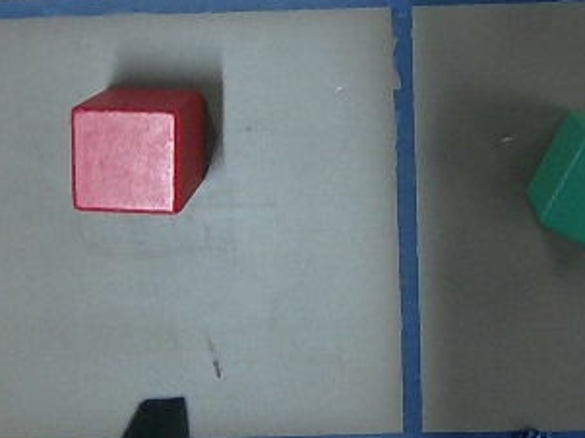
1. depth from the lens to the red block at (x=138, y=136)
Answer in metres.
That's 0.401 metres.
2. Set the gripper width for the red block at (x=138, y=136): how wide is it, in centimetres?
About 6.4 centimetres.
